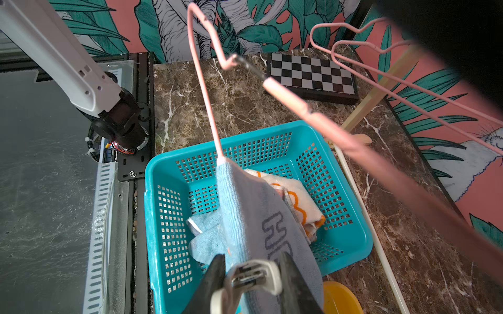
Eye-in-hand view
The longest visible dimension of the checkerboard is 0.270 m.
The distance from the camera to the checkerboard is 0.536 m.
